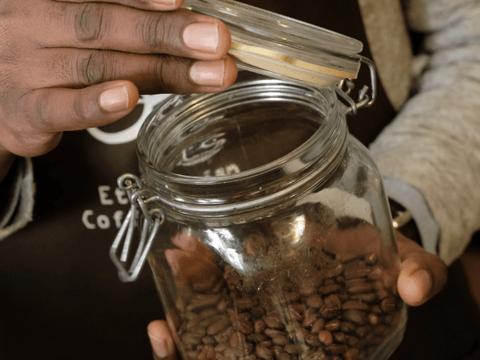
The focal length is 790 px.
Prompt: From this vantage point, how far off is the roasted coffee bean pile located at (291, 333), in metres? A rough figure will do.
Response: about 0.39 m

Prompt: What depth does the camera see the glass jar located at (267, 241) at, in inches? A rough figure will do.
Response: about 15 in

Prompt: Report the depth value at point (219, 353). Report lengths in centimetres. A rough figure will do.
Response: about 41 cm

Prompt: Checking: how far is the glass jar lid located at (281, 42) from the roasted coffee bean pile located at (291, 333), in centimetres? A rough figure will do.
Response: about 15 cm

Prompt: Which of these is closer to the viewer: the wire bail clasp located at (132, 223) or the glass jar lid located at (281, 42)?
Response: the glass jar lid

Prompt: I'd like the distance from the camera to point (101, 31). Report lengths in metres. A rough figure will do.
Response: about 0.32 m

